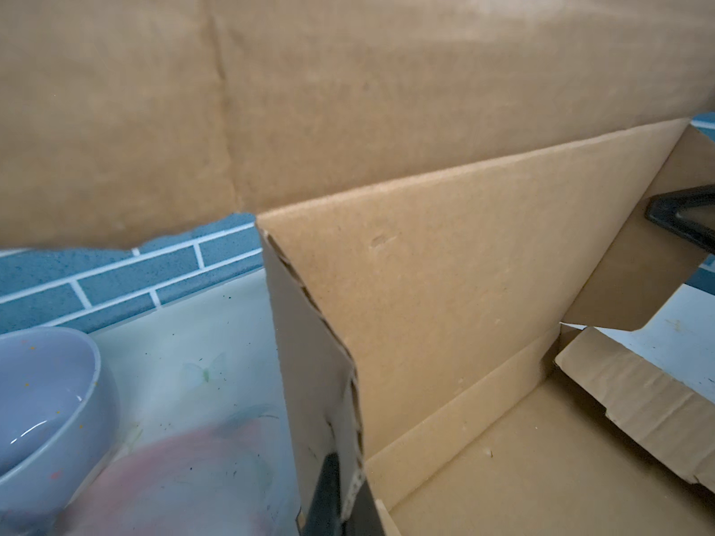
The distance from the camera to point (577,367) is 25.3cm.
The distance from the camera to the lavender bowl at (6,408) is 19.7cm.
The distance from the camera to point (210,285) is 40.7cm.
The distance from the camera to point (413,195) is 8.6cm.
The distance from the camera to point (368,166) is 7.3cm.
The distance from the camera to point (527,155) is 10.9cm.
